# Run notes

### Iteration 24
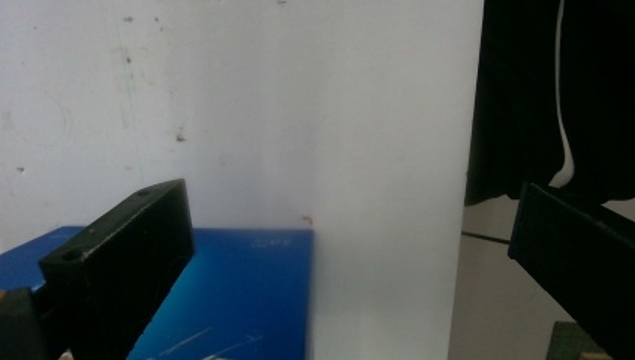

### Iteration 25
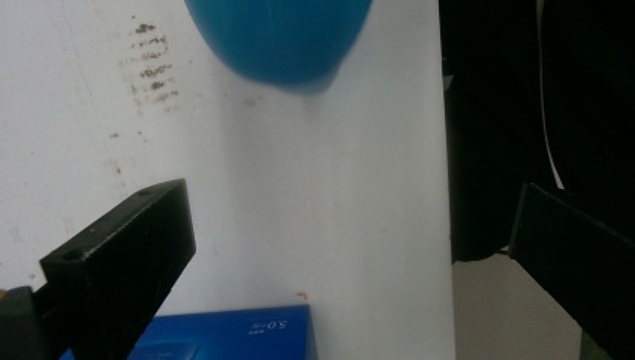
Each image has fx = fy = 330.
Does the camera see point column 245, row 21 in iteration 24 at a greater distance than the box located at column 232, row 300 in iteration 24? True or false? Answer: true
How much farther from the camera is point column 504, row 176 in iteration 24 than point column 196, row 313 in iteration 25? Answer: 4.9 cm
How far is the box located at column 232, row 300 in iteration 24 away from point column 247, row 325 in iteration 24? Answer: 2.5 cm
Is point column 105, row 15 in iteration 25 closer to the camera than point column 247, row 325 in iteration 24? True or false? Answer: false
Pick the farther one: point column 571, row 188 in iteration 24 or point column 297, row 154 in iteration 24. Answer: point column 571, row 188 in iteration 24
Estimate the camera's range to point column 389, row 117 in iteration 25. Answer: 27.3 cm
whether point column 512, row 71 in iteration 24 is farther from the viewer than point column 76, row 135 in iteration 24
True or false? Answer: true
